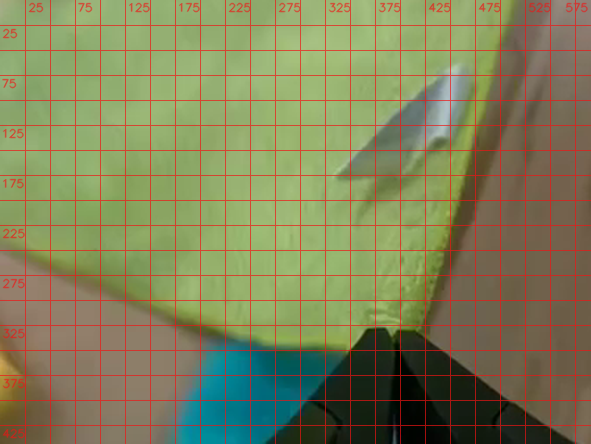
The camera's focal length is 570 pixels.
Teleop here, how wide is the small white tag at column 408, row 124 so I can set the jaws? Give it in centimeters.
2.5
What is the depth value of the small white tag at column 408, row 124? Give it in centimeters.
27.1
